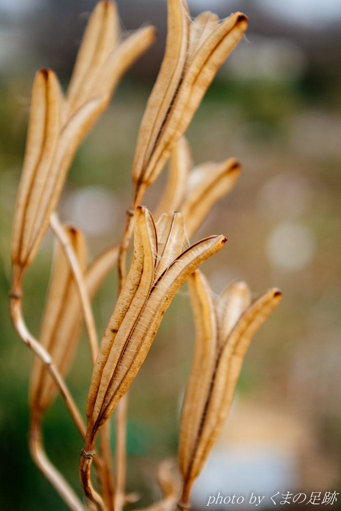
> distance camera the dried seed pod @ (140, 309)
12.6 cm
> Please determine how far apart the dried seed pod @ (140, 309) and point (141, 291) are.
0.5 cm
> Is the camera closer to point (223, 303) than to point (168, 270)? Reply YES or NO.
NO
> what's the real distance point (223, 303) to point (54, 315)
6.3 cm
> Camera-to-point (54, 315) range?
18.1 cm
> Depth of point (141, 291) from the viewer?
12.5 cm
